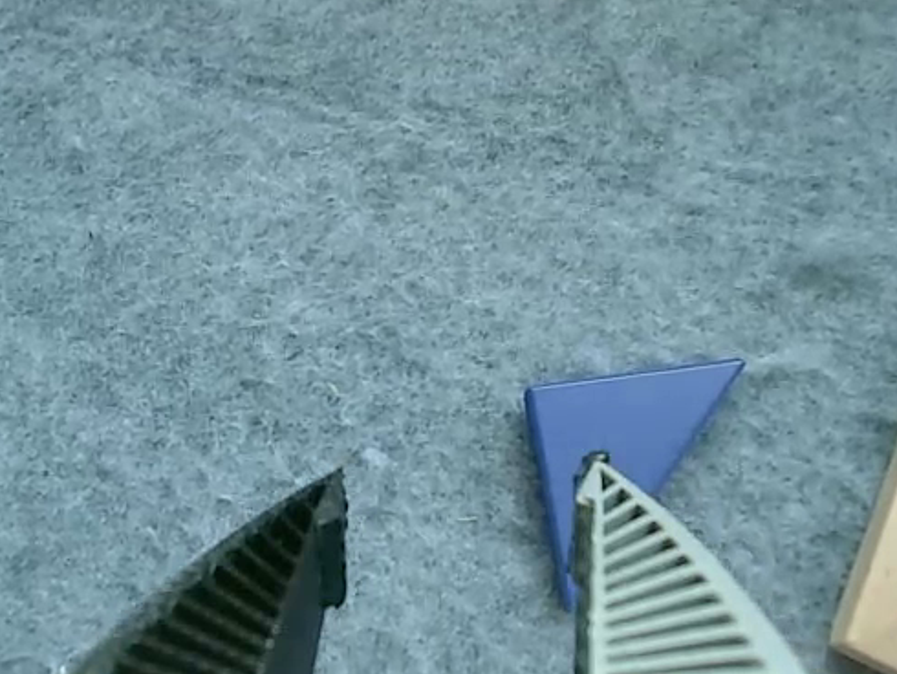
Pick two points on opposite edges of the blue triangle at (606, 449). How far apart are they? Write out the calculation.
Actual span ≈ 3.3 cm
Edge pixels: (526, 391), (658, 488)
Span in the image = √((658 − 526)² + (488 − 391)²) = 164 px
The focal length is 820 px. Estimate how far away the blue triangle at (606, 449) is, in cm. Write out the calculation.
Depth = focal length × actual span ÷ span in the image = 820 × 3.3 ÷ 164 = 16.5 cm
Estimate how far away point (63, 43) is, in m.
0.231
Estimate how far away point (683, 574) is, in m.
0.093
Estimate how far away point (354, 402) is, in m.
0.189
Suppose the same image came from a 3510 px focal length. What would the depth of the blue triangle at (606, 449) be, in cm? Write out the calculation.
Depth = focal length × actual span ÷ span in the image = 3510 × 3.3 ÷ 164 = 70.6 cm
